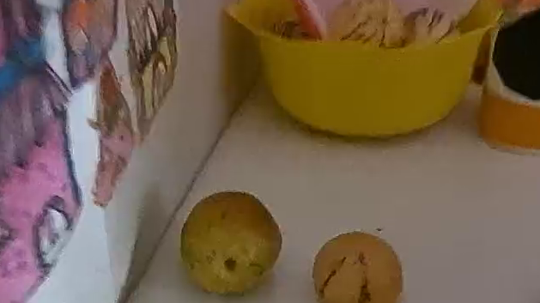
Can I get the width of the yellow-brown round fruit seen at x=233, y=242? 2.0 inches
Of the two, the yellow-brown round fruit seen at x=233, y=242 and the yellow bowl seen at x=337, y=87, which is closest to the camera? The yellow-brown round fruit
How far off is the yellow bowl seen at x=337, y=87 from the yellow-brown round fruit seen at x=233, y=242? 7.0 inches
